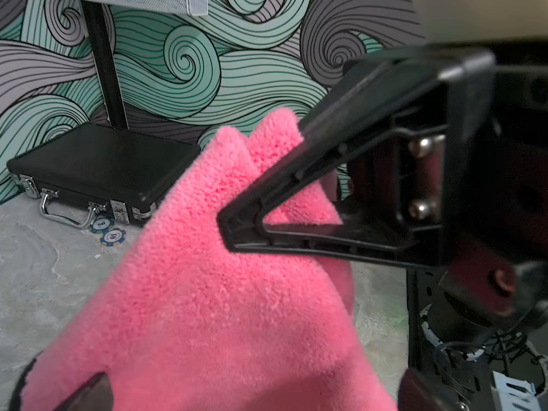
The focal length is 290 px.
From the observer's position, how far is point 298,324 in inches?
4.45

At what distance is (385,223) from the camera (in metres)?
0.112

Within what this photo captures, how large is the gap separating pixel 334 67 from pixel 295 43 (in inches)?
3.34

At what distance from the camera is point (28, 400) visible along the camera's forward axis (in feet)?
0.320

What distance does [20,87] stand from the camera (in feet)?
1.782

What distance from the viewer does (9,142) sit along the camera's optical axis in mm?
542

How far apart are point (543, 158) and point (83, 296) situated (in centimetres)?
46.5

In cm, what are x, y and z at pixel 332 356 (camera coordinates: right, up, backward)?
(2.4, -5.9, -12.0)

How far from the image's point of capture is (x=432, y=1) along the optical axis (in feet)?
0.347

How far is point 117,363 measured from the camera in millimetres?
101

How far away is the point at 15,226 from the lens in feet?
1.536

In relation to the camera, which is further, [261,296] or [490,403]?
[490,403]

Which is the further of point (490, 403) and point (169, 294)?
point (490, 403)

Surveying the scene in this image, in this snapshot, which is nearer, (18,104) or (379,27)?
(379,27)

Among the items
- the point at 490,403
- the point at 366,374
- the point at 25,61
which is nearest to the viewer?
the point at 366,374

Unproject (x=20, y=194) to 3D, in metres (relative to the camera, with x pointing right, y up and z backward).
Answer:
(-0.530, 0.022, -0.569)

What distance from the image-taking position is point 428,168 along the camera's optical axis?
3.73 inches

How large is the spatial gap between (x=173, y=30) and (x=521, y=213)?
692mm

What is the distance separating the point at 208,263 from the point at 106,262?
407mm

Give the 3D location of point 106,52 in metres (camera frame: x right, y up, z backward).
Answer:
(-0.397, 0.339, -0.669)

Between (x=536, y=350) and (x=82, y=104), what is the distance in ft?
3.065

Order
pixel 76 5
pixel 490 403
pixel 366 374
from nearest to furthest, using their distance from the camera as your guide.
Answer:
pixel 366 374, pixel 490 403, pixel 76 5

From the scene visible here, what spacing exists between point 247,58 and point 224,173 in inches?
22.55
